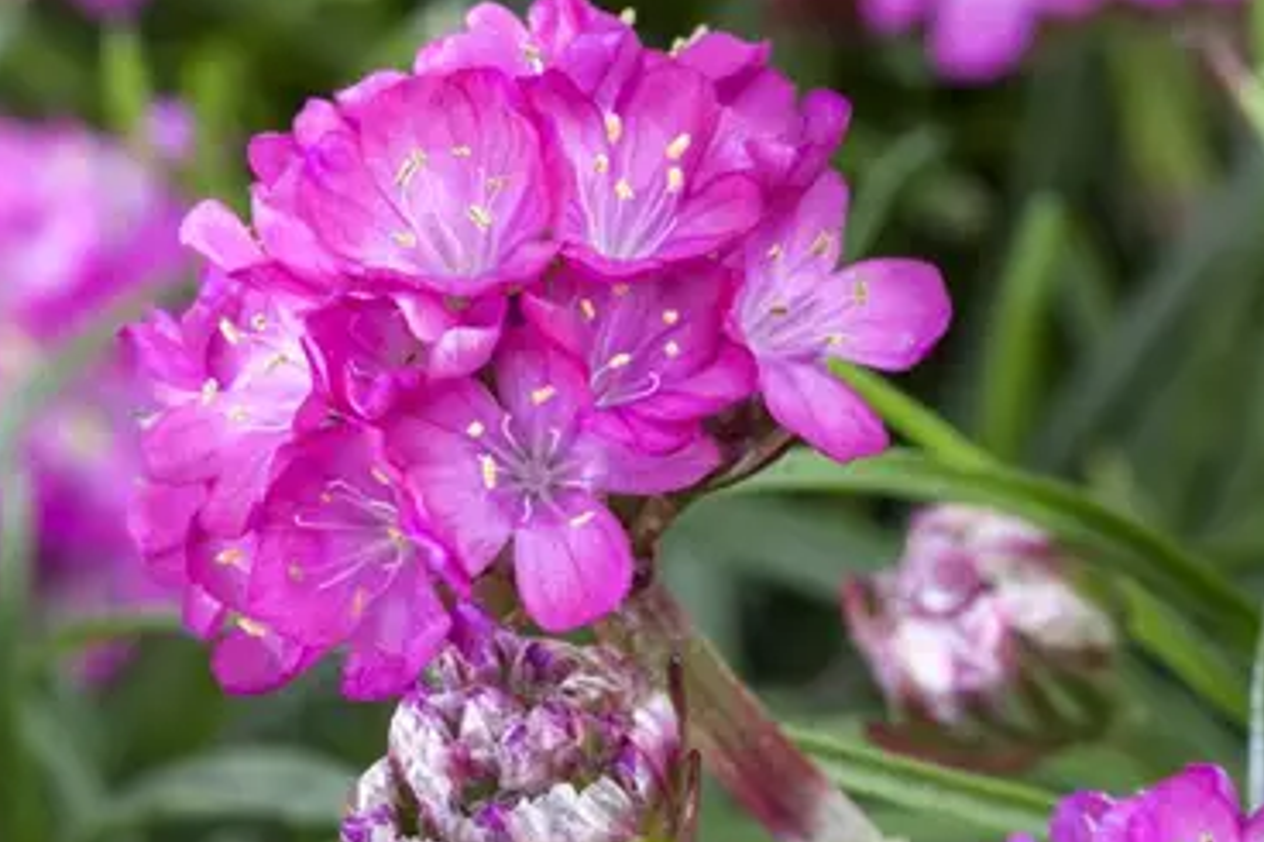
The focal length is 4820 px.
The straight-line distance between the flower stem near (x=788, y=788) and the clustered florets near (x=499, y=335) is 0.9 inches.
Seen from the camera, the clustered florets near (x=499, y=335) lie at a depth of 5.5 inches.
The flower stem near (x=788, y=788) has a depth from the camera of 6.1 inches.
Pixel (x=613, y=489) and the flower bud near (x=527, y=812) are 0.4 inches apart.
Judging by eye, the flower bud near (x=527, y=812) is 5.5 inches from the camera.
Of pixel (x=1183, y=585) and pixel (x=613, y=489), the more distant from the viewpoint is pixel (x=1183, y=585).
The scene depth at pixel (x=640, y=152) is 5.6 inches.
